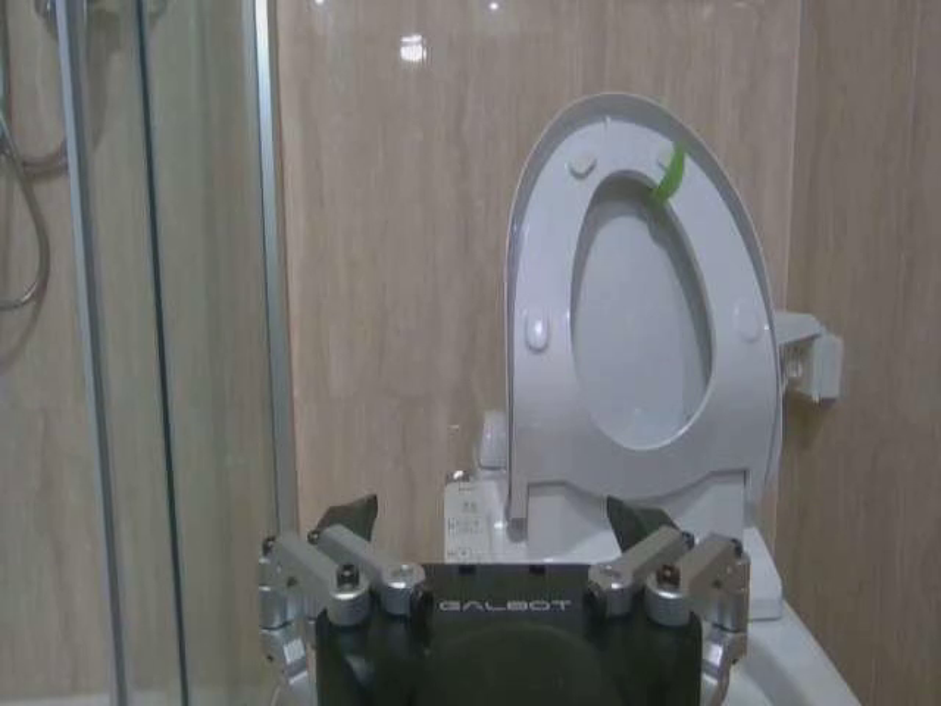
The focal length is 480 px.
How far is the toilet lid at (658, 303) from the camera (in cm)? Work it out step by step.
Real size ≈ 37.4 cm
Edges: (508, 308), (769, 300)
Size in pixels = sqrt((769 - 508)^2 + (308 - 300)^2) = 261 px
Depth = focal length * real size / size in pixels = 480 * 37.4 / 261 = 68.8 cm
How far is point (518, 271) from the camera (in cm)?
67.1
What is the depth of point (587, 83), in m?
0.964
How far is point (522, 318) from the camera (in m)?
0.644
